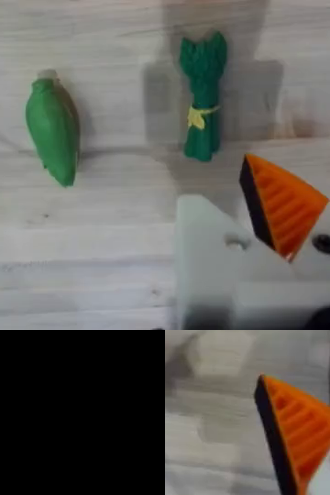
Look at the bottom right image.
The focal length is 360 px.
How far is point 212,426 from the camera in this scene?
1.354 ft

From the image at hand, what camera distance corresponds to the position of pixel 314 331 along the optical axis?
40.7cm

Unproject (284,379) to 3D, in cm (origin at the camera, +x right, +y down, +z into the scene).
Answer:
(4.0, -3.7, 41.0)

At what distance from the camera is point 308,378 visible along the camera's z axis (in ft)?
1.360

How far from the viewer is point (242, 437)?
1.373ft

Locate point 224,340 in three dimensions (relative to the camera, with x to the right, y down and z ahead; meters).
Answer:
(-0.025, -0.081, 0.397)

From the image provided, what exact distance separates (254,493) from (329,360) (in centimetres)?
17.1

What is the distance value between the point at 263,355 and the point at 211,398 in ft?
0.248

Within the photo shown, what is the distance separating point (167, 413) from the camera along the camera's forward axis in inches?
15.93

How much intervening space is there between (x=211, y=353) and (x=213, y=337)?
1.9 cm

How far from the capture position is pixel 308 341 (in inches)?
16.06

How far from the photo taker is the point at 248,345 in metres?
0.401

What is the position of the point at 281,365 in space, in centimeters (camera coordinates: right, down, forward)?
(3.7, -5.3, 40.9)

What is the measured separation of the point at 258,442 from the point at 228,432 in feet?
0.117

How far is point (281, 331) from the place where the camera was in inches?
15.87

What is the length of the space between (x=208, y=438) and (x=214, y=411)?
31 millimetres

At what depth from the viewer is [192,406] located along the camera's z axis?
0.406m
